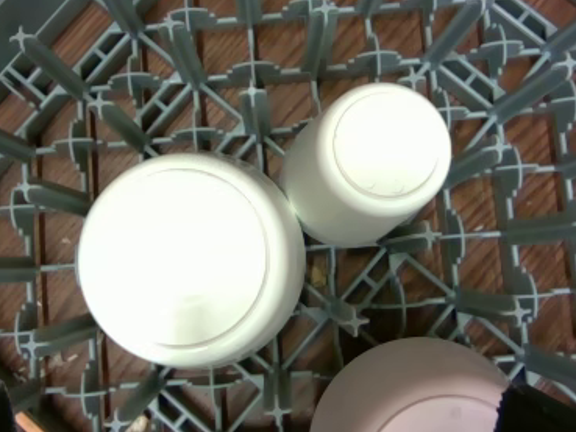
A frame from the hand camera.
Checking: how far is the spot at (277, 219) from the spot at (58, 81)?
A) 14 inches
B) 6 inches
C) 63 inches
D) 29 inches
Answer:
B
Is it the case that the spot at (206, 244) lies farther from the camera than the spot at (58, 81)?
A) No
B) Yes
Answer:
A
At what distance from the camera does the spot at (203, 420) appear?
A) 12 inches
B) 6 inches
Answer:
A
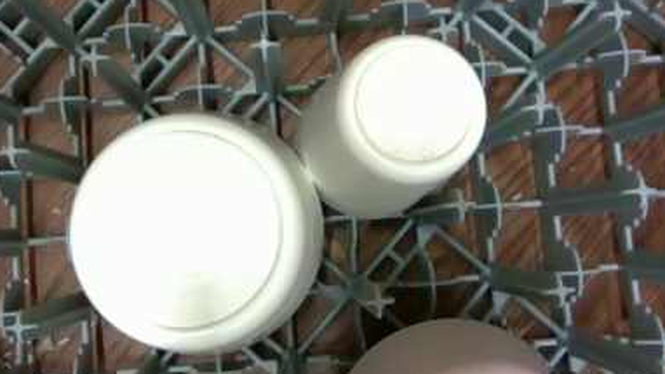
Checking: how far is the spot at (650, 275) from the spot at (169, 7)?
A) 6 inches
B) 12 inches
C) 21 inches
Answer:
B
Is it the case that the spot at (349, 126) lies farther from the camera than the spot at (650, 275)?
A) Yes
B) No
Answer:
B
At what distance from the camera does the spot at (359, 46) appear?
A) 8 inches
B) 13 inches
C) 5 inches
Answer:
B
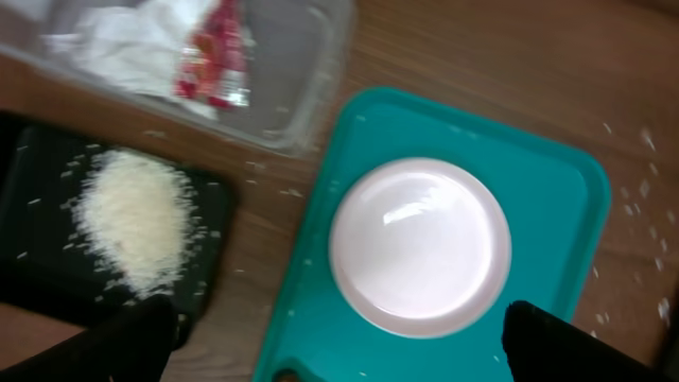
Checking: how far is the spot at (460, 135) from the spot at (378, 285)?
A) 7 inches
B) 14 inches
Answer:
A
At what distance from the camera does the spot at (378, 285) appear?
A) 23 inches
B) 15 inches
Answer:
B
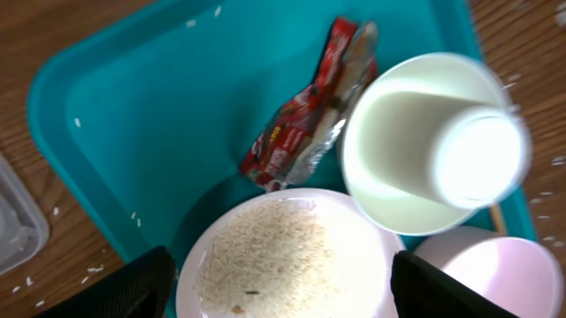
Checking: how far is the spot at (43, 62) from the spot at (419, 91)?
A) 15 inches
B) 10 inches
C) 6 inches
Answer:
B
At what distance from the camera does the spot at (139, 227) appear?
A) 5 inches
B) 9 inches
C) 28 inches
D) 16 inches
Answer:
B
